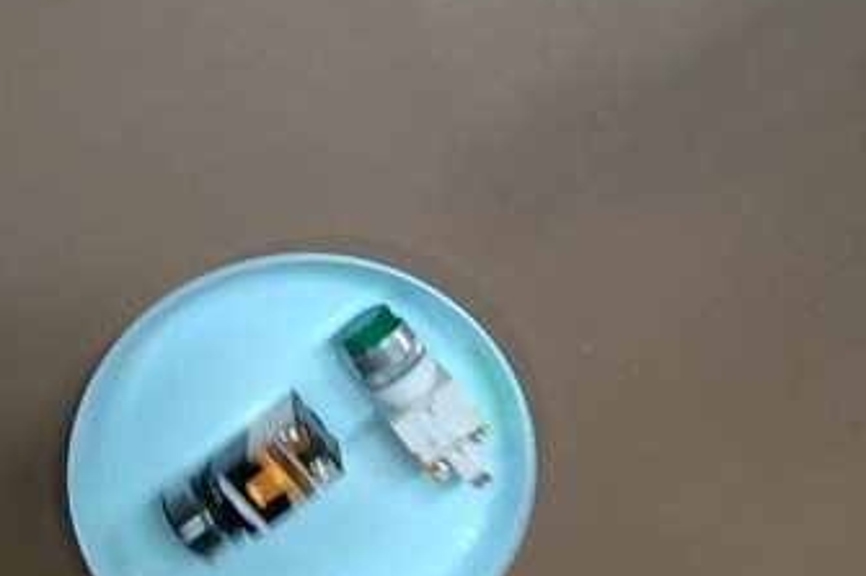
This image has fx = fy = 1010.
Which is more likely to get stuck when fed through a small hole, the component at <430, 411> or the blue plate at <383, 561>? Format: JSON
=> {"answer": "the blue plate"}
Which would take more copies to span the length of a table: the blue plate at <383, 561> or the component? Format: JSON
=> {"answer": "the component"}
